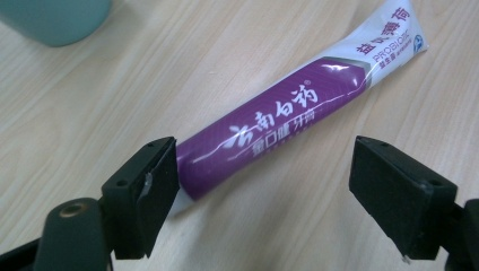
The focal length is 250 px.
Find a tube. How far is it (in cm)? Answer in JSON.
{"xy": [353, 64], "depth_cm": 13.4}
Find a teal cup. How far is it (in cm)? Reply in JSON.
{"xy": [55, 22], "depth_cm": 15.0}
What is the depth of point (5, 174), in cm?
14.3
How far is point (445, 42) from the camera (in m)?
0.165
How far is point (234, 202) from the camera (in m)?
0.137
